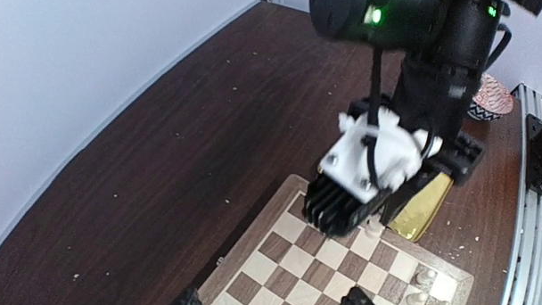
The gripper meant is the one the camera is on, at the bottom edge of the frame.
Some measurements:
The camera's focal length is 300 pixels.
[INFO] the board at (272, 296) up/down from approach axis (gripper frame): down by 189mm
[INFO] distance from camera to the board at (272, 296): 305mm
